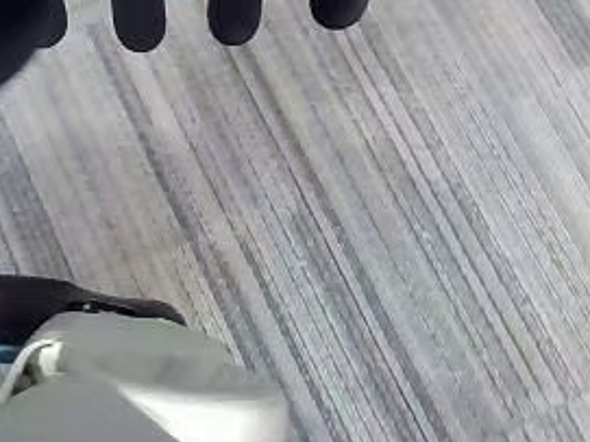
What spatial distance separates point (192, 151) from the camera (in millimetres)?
525

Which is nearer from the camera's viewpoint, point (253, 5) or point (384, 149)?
point (253, 5)

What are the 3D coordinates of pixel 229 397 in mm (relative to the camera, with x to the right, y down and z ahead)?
(-24, 63, 251)

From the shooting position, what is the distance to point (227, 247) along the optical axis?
20.65 inches

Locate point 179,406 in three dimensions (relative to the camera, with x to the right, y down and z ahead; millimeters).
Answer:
(-40, 64, 238)

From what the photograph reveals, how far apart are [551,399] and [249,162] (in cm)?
28.0

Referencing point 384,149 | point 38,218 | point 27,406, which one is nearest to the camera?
point 27,406

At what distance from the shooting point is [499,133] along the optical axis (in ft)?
1.89

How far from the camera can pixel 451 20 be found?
22.74 inches

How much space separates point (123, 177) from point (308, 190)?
0.14 meters

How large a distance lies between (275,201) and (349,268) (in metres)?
0.07

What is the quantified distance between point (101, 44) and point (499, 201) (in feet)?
1.09

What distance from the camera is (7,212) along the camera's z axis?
490 millimetres

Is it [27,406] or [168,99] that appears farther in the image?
[168,99]

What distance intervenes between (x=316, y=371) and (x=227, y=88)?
0.23 metres

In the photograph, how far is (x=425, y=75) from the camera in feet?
1.87

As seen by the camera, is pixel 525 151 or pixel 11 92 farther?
pixel 525 151

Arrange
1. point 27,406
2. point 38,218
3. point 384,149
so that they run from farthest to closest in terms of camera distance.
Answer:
point 384,149
point 38,218
point 27,406

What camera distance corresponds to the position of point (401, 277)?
55.2 centimetres

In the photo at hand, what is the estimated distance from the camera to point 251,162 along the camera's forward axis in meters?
0.53

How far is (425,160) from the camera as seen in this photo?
0.56m

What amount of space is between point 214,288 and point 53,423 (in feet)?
1.11

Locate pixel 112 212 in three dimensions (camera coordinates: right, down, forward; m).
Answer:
(-0.138, -0.006, 0.508)
